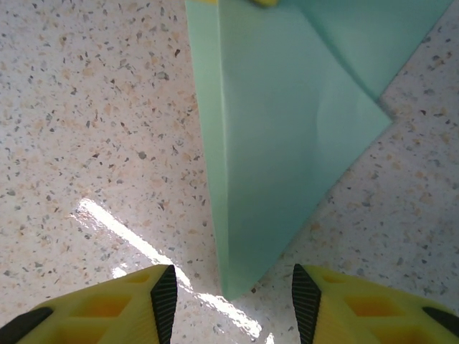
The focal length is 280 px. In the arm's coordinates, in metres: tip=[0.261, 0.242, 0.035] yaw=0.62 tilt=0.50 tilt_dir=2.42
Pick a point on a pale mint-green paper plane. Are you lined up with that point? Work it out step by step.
Pale mint-green paper plane: at (292, 74)
Spot straight below the gripper: (242, 257)
Offset right in the image ≈ 0.022 m
Offset up in the image ≈ 0.076 m
Image right, in the arm's axes = (cos(yaw), sin(yaw)) = (cos(0.62), sin(0.62)) = (0.814, 0.581)
Image up, in the arm's axes = (-sin(yaw), cos(yaw)) = (-0.581, 0.814)
Move = offset right × image right + offset up × image up = 0.022 × (0.814, 0.581) + 0.076 × (-0.581, 0.814) = (-0.026, 0.075) m
Target = tip + move = (0.261, 0.242) + (-0.026, 0.075) = (0.235, 0.317) m
Distance to move = √((-0.026)² + 0.075²) = 0.079 m
Lined up (within 0.02 m)? 0.079 ≥ 0.02, so no
